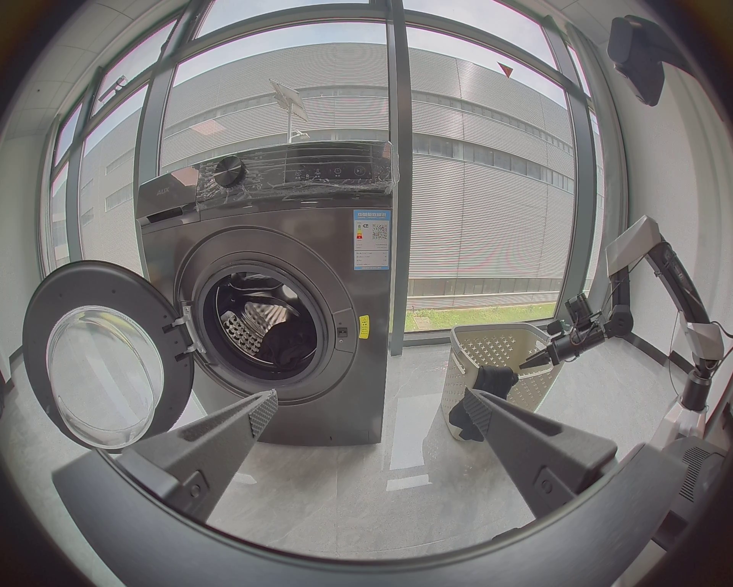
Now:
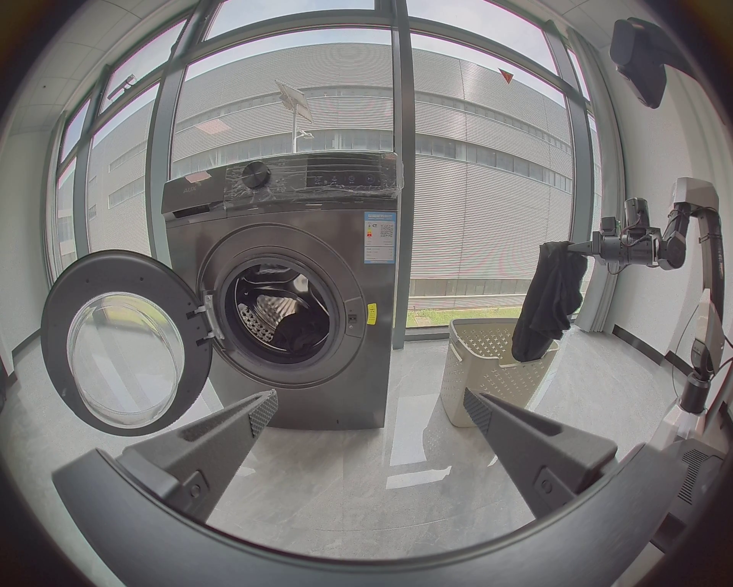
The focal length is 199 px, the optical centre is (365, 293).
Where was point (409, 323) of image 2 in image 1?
[408, 326]
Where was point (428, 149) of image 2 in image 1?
[425, 148]
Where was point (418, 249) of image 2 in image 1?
[416, 248]
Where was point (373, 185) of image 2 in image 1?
[363, 178]
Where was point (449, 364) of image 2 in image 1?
[451, 375]
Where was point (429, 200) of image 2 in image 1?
[426, 199]
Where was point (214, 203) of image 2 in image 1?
[188, 205]
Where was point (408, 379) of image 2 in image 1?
[406, 388]
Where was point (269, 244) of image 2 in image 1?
[247, 250]
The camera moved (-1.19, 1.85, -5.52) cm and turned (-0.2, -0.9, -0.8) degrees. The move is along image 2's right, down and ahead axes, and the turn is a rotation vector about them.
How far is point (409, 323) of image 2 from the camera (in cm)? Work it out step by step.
Match in image 1: (408, 326)
Lens distortion: small
Without the rotation = (408, 326) rotated by (0.2, 0.9, 0.8) degrees = (411, 326)
Parallax in y = 326 − 323 = 3 px, too small to triangulate
Depth ≈ 123.7 cm
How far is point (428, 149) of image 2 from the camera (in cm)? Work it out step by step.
Match in image 1: (425, 148)
Lens distortion: too large to triangulate
Depth ≈ 86.0 cm
